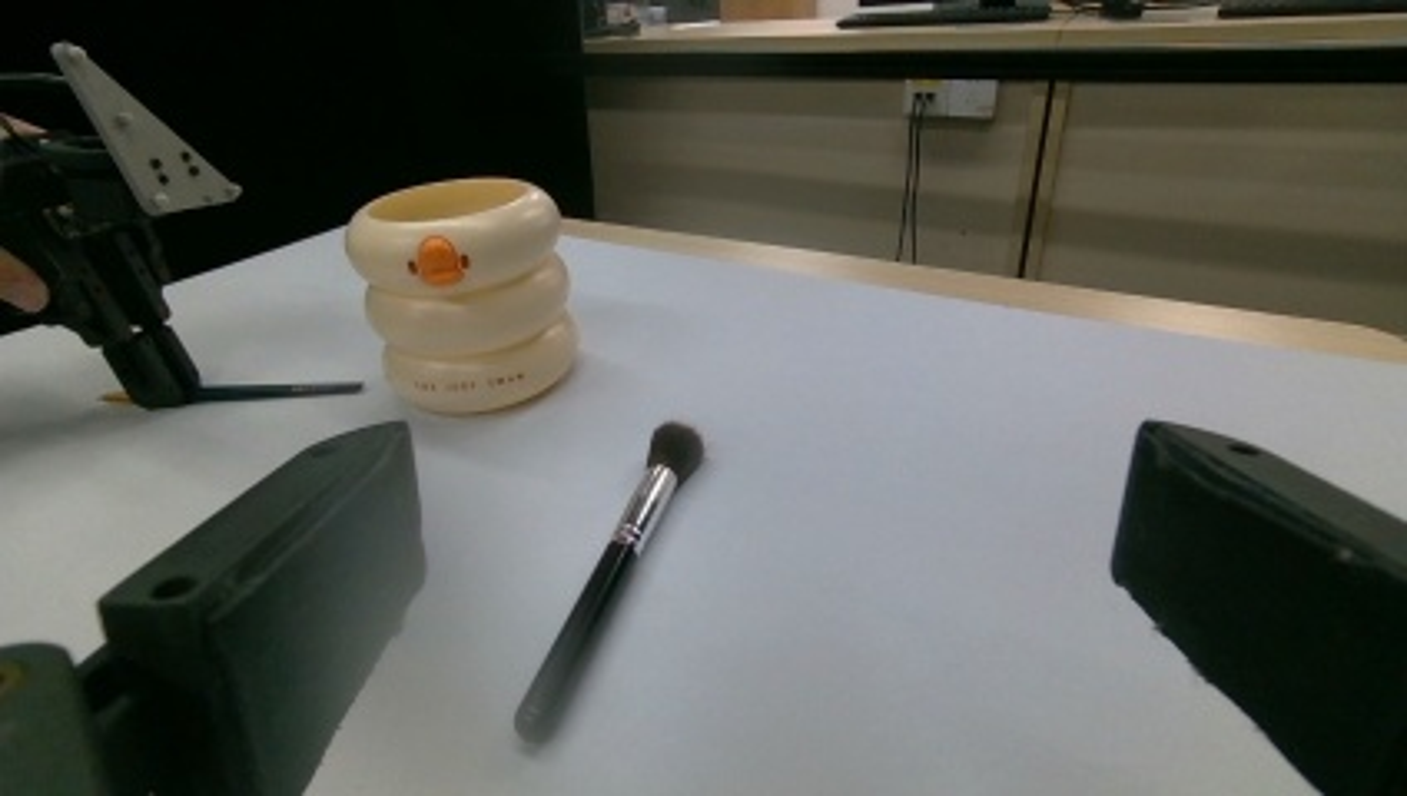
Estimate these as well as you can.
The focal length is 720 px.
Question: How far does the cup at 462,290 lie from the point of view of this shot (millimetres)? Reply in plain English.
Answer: From the lens, the cup at 462,290 is about 324 millimetres away.

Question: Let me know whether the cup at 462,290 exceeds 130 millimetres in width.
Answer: No

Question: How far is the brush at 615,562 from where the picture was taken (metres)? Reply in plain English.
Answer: The range from the camera to the brush at 615,562 is 0.254 metres.

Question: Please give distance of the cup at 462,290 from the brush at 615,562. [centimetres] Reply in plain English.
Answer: A straight line from the cup at 462,290 to the brush at 615,562 would be 14.9 centimetres long.

